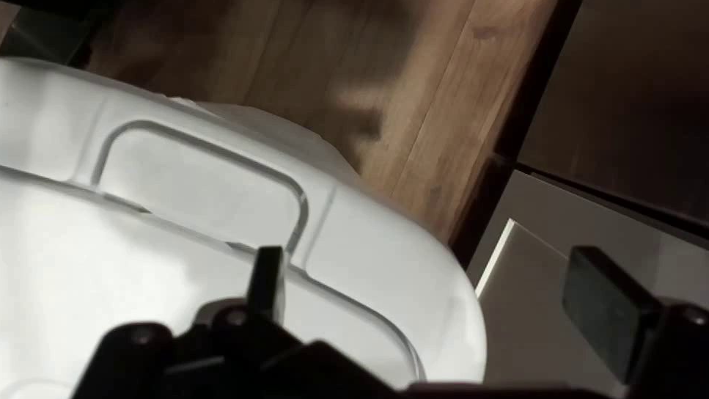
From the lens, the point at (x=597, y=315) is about 5.8 inches away.
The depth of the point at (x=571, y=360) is 15.8 inches.
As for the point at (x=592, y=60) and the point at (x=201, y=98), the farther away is the point at (x=201, y=98).
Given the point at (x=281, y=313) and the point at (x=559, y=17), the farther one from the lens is the point at (x=559, y=17).
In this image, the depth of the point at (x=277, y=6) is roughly 28.6 inches.
